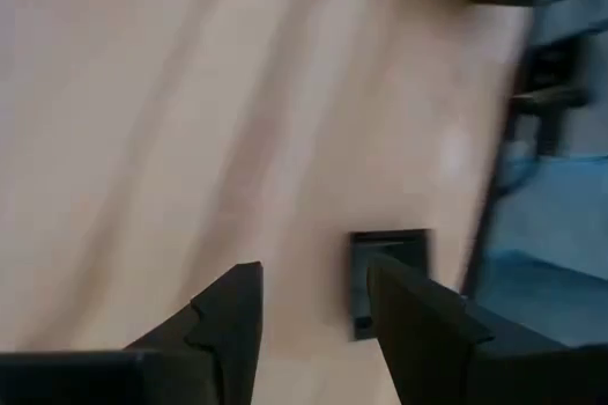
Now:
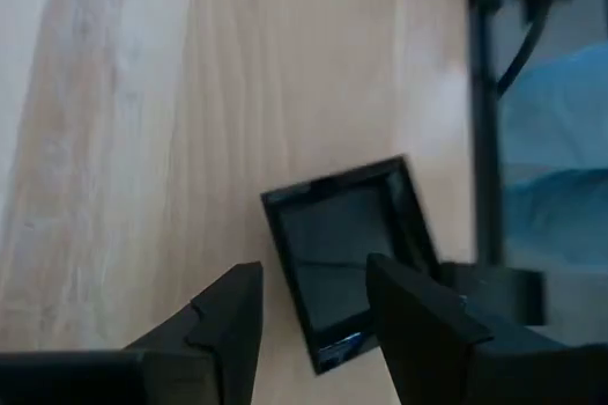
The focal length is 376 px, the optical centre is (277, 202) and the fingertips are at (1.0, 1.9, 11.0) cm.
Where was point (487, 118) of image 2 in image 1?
[487, 216]
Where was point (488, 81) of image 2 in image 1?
[495, 191]
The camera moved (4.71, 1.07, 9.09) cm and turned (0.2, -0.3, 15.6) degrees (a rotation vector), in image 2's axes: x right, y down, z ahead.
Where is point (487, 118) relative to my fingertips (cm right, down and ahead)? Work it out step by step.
Match in image 1: (487, 216)
Lens distortion: small
Without the rotation = (487, 216) rotated by (-0.2, 0.3, -15.6) degrees = (486, 160)
Parallax in y = 160 - 118 = 42 px
Pixels from centre = 160 - 202 = -42 px
Depth = (focal length * move down - pixels from centre * move ahead) / parallax = (376 * 1.07 - (-42) * 9.09) / 42 = (402.32 - (-381.78)) / 42 = 784.1 / 42 = 18.7 cm
Right of the camera ~ 10.6 cm
Down from the camera ~ -4.2 cm
From the fingertips = (right, down, depth) - fingertips = (10.6, -4.2, 18.7) - (1.0, 1.9, 11.0) = (9.6, -6.1, 7.7) cm
Between the fingers? no
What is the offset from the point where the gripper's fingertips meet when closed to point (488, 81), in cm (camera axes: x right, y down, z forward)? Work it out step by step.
Match in image 1: (495, 191)
Lens distortion: small
Without the rotation = (495, 191) rotated by (-0.2, 0.3, -15.6) degrees = (487, 134)
Parallax in y = 134 - 81 = 53 px
Pixels from centre = 134 - 202 = -68 px
Depth = (focal length * move down - pixels from centre * move ahead) / parallax = (376 * 1.07 - (-68) * 9.09) / 53 = (402.32 - (-618.12)) / 53 = 1020.44 / 53 = 19.3 cm
Right of the camera = (x - centre x) * depth / focal length = (488 - 277) * 19.3 / 376 = 10.8 cm
Down from the camera = (y - centre y) * depth / focal length = (81 - 202) * 19.3 / 376 = -6.2 cm
From the fingertips = (right, down, depth) - fingertips = (10.8, -6.2, 19.3) - (1.0, 1.9, 11.0) = (9.8, -8.1, 8.3) cm
Between the fingers? no
